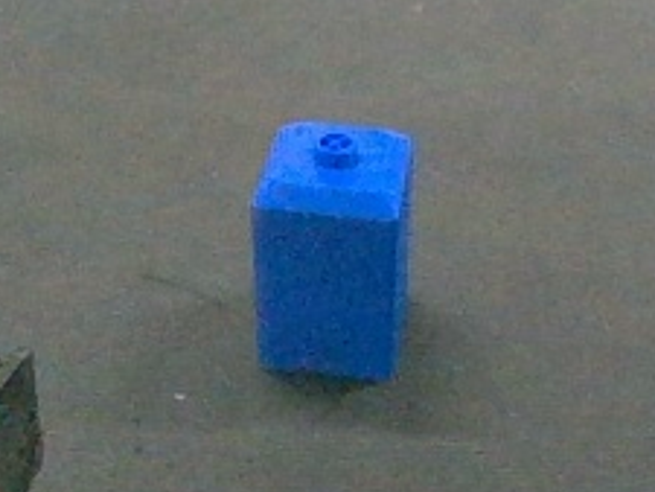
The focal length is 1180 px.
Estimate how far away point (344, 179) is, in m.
0.360
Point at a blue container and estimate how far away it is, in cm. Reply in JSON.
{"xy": [330, 213], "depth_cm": 35.0}
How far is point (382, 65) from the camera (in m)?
0.574
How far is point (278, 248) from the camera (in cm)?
36.0
